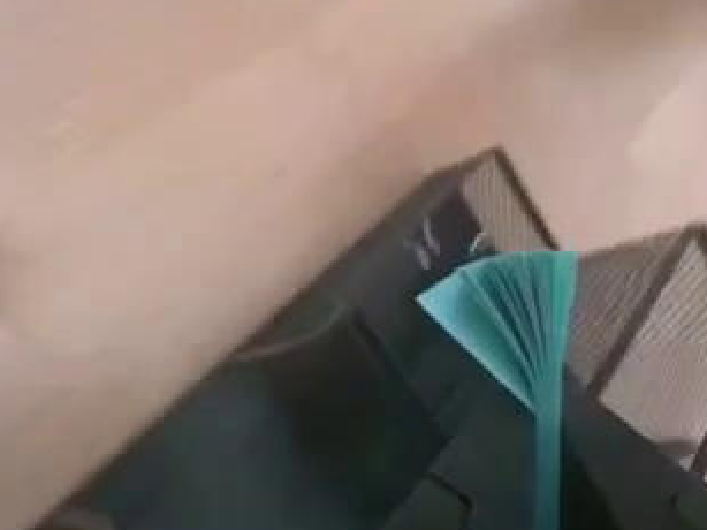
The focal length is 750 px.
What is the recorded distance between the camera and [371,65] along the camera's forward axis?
0.991 ft

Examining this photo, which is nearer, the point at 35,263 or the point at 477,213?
the point at 35,263

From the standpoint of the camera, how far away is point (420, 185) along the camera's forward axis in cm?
30.5

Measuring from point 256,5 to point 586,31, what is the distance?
0.669ft

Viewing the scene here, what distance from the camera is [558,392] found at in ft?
0.304

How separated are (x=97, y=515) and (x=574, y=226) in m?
0.252

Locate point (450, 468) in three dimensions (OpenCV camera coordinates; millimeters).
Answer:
(10, 21, 75)

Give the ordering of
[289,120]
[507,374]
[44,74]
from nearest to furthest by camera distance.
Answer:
[507,374] → [44,74] → [289,120]

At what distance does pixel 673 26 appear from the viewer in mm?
459

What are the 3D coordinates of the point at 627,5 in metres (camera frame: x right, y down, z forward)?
(0.161, -0.152, 0.431)

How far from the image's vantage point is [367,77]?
29.9 centimetres

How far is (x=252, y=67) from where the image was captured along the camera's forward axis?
268 mm

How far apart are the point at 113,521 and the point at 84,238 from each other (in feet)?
0.256

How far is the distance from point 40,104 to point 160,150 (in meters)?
0.034

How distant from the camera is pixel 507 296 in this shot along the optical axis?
99 mm

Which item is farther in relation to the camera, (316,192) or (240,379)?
(316,192)

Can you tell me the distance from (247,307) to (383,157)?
0.086 m

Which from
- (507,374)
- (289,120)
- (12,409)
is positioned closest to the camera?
(507,374)

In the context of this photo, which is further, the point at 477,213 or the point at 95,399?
the point at 477,213

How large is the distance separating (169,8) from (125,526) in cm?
15.9

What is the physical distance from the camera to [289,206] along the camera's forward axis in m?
0.266

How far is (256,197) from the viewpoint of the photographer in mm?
259

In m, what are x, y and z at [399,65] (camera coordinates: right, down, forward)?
(0.020, -0.081, 0.311)
